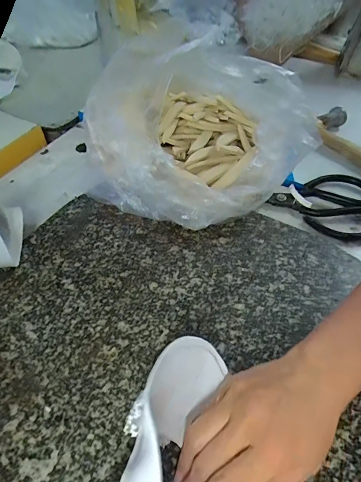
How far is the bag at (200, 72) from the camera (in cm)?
36.9
